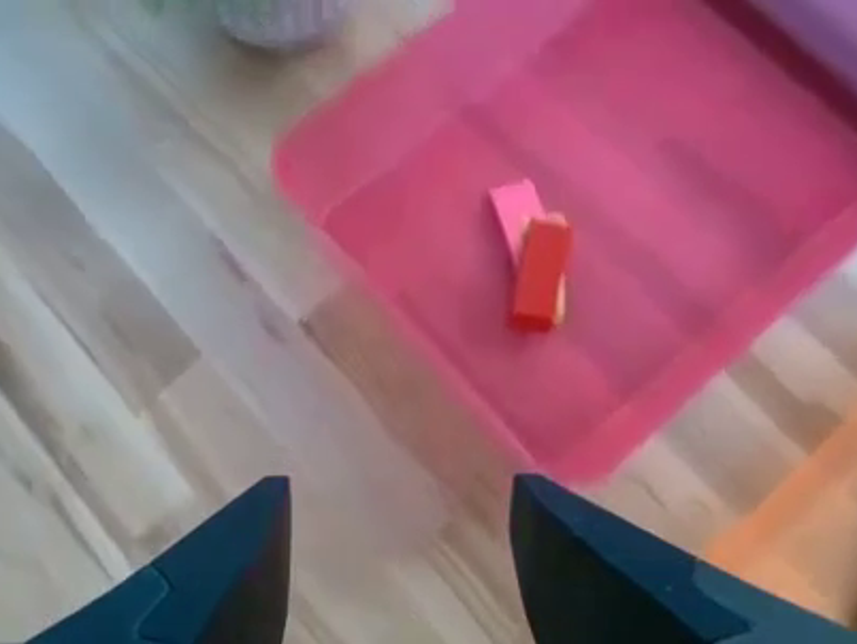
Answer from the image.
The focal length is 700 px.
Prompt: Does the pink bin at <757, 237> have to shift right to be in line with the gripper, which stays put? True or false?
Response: false

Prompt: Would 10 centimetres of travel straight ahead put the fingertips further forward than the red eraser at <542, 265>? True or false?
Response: false

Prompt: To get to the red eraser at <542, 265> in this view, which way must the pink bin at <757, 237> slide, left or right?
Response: left

